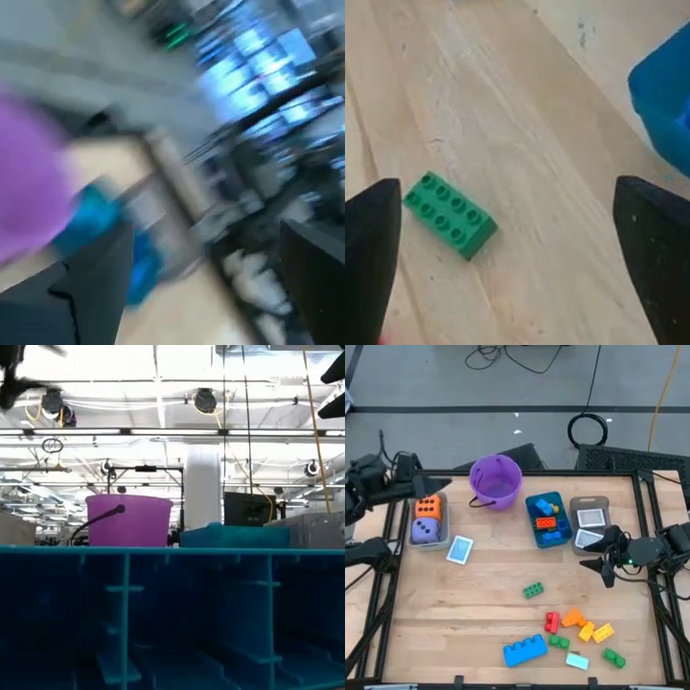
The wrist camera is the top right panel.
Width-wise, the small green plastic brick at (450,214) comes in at 32 millimeters.
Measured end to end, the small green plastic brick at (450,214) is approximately 66 millimeters.
